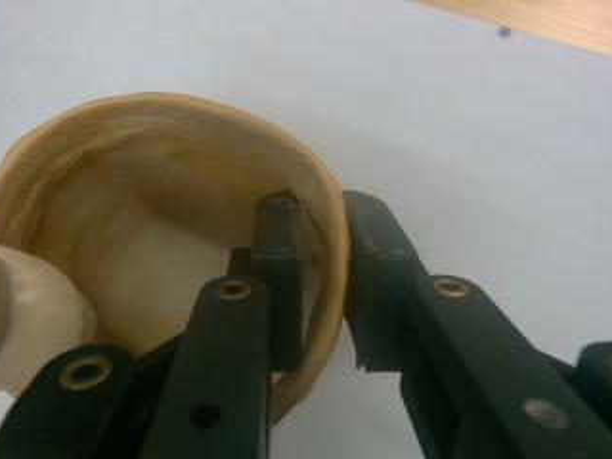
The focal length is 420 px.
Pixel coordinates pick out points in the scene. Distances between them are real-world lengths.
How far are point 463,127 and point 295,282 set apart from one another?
0.129 meters

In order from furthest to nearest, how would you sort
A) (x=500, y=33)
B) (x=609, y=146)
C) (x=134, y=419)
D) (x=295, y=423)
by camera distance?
1. (x=500, y=33)
2. (x=609, y=146)
3. (x=295, y=423)
4. (x=134, y=419)

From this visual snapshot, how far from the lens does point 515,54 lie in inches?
7.41

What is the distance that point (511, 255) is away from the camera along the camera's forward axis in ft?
0.517

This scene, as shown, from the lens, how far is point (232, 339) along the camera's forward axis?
6.3 cm

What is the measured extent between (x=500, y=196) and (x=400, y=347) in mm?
108

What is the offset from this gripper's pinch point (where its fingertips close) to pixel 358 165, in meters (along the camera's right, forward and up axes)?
(0.018, 0.061, 0.033)

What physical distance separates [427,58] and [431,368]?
0.160 m

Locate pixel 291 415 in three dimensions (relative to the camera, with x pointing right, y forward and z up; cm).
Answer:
(-0.5, 14.2, -6.4)

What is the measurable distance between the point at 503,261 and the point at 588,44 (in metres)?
0.135

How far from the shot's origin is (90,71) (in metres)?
0.200

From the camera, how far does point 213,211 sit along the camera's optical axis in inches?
5.70

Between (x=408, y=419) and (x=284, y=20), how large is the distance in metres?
0.184

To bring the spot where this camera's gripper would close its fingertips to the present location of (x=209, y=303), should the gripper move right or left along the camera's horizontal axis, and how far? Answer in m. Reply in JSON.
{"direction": "left", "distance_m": 0.021}

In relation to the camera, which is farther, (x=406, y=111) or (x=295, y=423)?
(x=406, y=111)

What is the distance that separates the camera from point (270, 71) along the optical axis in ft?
0.634

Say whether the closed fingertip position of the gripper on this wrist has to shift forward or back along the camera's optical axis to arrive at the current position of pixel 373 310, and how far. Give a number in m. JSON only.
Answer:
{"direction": "back", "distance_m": 0.032}

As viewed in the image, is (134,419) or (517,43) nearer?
(134,419)

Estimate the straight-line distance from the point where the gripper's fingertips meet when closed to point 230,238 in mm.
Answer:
47

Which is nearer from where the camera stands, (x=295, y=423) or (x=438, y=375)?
(x=438, y=375)

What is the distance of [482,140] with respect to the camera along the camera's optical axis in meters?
0.175

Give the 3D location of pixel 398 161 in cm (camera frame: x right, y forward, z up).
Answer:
(3.8, 17.3, 2.8)

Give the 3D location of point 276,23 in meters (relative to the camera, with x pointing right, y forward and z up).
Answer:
(-0.015, 0.203, 0.101)

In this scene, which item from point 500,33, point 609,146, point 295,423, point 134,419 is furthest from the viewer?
point 500,33

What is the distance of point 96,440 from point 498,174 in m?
0.165

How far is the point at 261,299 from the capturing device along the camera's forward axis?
72 millimetres

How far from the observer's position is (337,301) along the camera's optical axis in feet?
0.302
